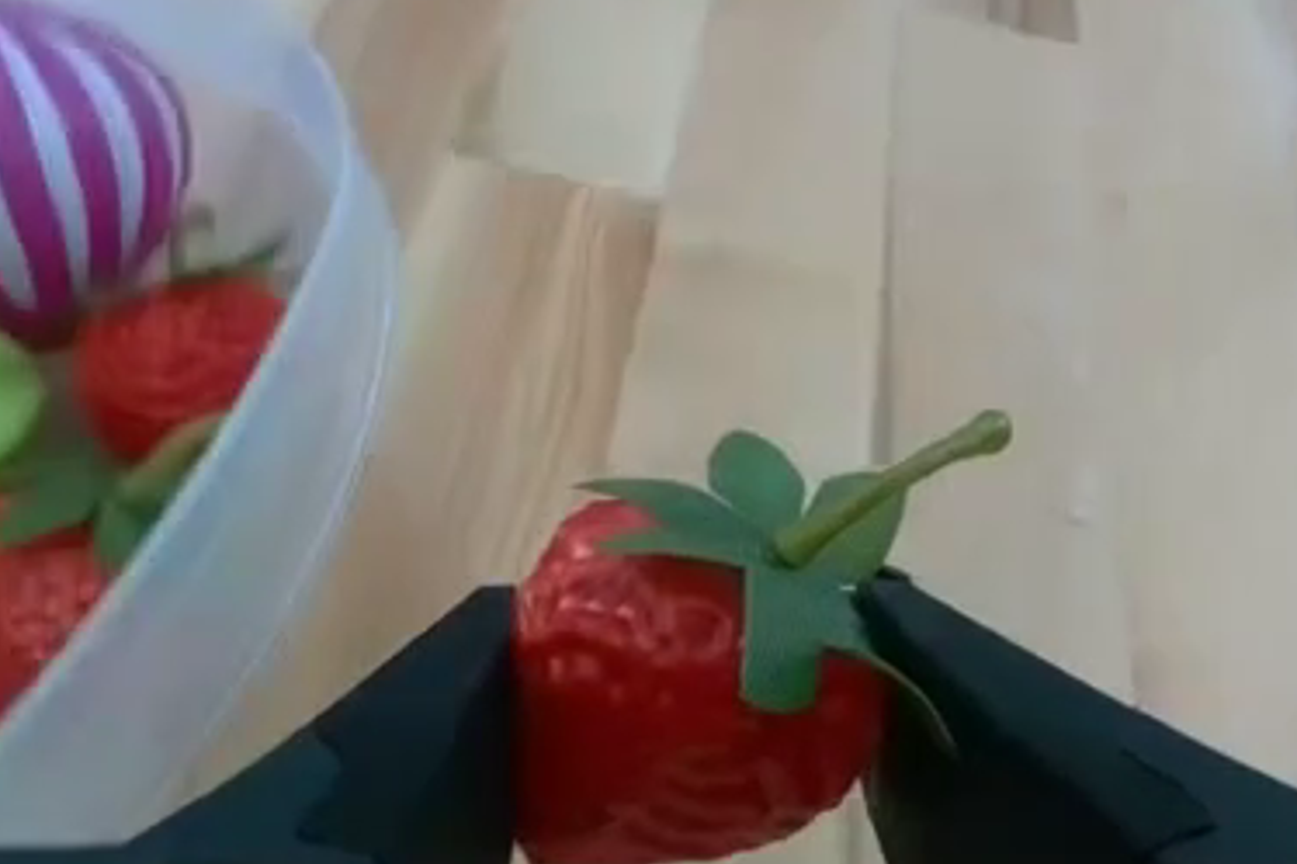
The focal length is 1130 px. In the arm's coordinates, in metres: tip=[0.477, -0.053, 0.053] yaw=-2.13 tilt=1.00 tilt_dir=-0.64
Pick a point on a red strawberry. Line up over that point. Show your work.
Red strawberry: at (695, 709)
Spot straight below the gripper: (680, 630)
Gap right in the picture ≈ -0.003 m
Gap up in the picture ≈ -0.016 m
Picture right, in the arm's axes = (cos(yaw), sin(yaw)) = (cos(-2.13), sin(-2.13)) = (-0.531, -0.848)
Picture up, in the arm's axes = (-sin(yaw), cos(yaw)) = (0.848, -0.531)
Move = gap right × picture right + gap up × picture up = -0.003 × (-0.531, -0.848) + (-0.016) × (0.848, -0.531) = (-0.012, 0.011) m
New position = tip + move = (0.477, -0.053) + (-0.012, 0.011) = (0.465, -0.042) m
Length of the move = √((-0.012)² + 0.011²) = 0.016 m
Already lined up (within 0.02 m)? 0.016 < 0.02, so yes
